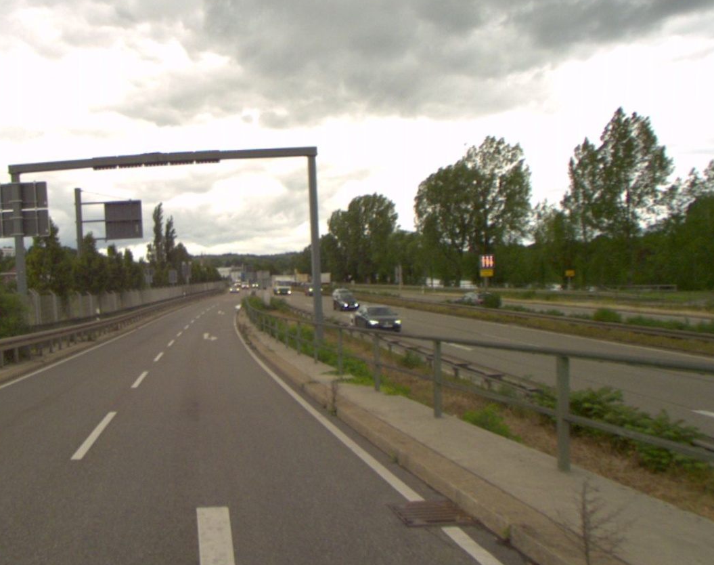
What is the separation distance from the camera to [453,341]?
3223cm

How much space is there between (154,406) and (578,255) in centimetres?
8411

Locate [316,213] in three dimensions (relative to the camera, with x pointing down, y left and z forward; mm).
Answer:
(-2505, 1833, 23223)

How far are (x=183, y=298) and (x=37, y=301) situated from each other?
47.7 meters

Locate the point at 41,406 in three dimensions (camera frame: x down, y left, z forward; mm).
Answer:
(2240, 5715, 9992)

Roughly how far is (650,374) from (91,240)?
26.4 meters

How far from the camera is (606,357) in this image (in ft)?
90.4

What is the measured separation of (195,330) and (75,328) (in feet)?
35.1

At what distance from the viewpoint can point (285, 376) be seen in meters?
14.1

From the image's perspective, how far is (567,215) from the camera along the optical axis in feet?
280

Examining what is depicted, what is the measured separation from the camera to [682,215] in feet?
241

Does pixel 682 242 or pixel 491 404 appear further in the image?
pixel 682 242

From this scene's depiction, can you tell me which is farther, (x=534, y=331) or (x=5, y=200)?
(x=534, y=331)

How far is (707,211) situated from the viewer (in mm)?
70957

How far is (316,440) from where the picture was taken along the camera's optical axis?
26.7 feet

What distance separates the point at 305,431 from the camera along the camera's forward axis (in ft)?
28.4

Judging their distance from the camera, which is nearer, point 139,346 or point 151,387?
point 151,387

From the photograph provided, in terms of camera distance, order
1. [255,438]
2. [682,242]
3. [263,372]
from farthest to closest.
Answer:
[682,242] → [263,372] → [255,438]

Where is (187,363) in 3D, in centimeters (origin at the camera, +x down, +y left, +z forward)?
(238, 516, 1756)

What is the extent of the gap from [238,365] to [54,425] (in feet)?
29.9

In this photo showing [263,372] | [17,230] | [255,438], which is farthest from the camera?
[17,230]

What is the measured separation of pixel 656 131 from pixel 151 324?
194ft

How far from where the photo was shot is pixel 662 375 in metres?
23.4
